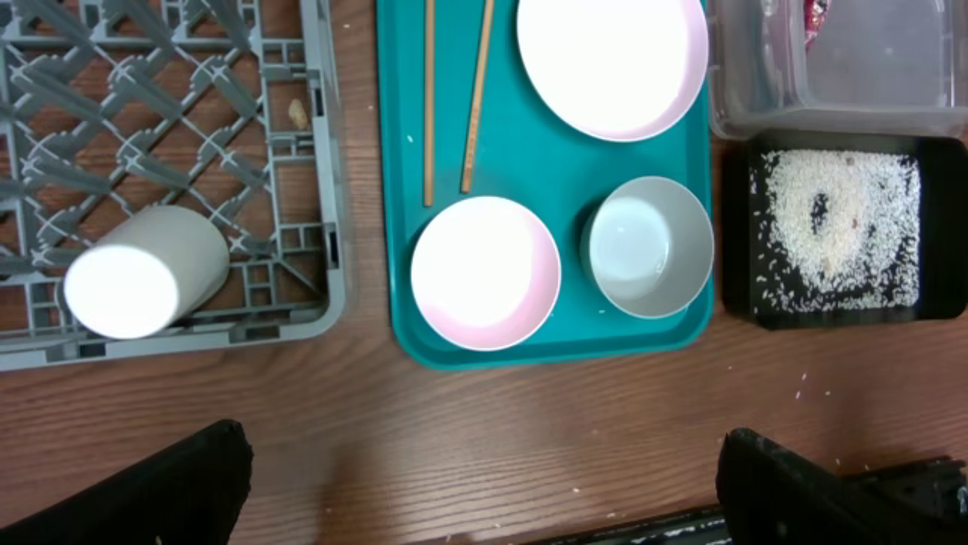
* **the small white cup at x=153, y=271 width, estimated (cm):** 6.3
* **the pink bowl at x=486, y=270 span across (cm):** 11.9
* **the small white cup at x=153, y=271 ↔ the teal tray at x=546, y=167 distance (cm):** 30.8
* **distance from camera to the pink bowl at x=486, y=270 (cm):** 41.2
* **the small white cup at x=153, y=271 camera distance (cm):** 27.1
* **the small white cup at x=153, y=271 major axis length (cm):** 10.1
